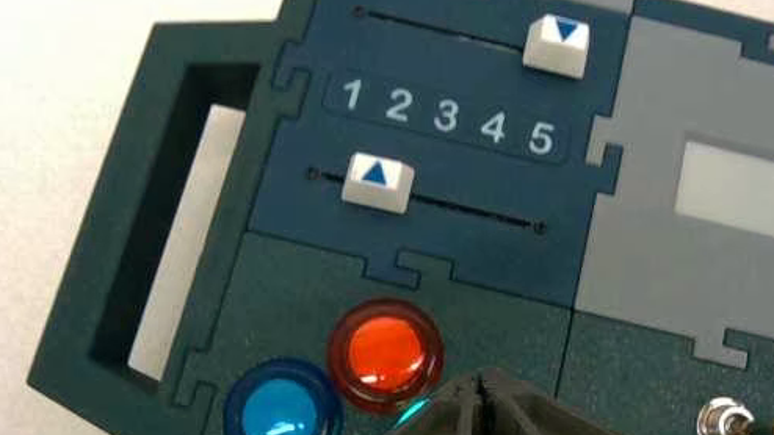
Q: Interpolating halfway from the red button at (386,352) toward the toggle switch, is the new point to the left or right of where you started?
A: right
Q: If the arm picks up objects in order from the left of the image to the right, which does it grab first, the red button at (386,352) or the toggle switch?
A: the red button
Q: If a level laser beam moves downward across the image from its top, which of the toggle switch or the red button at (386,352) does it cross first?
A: the red button
